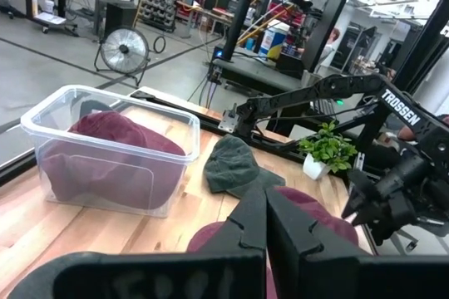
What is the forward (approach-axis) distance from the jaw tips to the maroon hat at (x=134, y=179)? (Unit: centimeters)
29.2 cm
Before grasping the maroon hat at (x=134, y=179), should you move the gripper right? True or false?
False
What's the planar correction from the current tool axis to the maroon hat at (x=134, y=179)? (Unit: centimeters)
18.5 cm to the left, then 13.3 cm down
